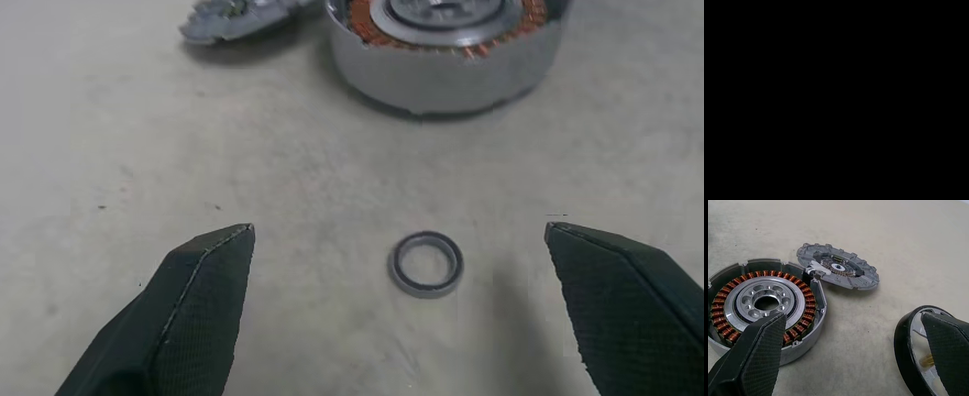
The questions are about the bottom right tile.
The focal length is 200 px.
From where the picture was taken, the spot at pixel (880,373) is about 15.5 centimetres away.
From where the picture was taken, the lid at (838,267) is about 20.7 centimetres away.
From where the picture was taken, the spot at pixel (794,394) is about 13.0 centimetres away.
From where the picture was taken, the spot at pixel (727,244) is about 21.5 centimetres away.
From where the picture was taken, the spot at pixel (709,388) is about 5.1 centimetres away.
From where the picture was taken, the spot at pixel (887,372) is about 15.6 centimetres away.
